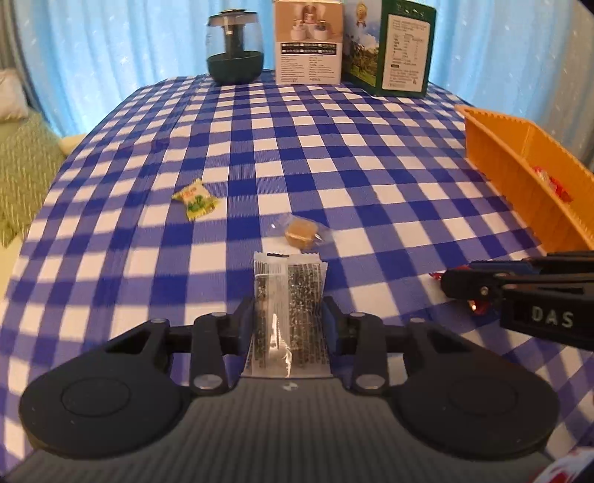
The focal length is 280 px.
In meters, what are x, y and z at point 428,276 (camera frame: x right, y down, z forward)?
(0.106, 0.032, 0.192)

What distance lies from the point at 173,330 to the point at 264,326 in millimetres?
61

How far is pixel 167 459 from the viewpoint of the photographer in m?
0.034

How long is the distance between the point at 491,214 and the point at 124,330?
35.2 cm

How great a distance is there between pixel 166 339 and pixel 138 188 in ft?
0.773

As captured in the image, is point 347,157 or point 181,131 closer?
point 347,157

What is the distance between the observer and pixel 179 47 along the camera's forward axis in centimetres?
70.7

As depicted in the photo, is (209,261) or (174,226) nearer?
(209,261)

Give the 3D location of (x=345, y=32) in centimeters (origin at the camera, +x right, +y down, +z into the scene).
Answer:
(12.2, -43.8, 47.6)

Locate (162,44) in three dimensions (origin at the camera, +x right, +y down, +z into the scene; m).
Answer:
(-0.423, -0.635, 0.696)

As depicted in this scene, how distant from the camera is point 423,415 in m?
0.045

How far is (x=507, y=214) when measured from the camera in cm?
24.3

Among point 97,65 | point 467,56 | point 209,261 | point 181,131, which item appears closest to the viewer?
point 209,261

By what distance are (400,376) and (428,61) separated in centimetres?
55.0

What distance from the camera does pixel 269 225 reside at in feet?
0.752

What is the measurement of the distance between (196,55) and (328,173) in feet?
2.514

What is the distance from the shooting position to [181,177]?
278 millimetres

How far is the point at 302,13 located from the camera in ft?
1.314

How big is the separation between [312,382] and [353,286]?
13.4 cm

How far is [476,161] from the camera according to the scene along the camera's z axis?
30.2 centimetres

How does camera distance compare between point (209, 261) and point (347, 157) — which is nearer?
point (209, 261)

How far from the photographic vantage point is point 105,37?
629 millimetres

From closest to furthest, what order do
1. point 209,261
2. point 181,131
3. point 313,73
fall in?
point 209,261, point 181,131, point 313,73
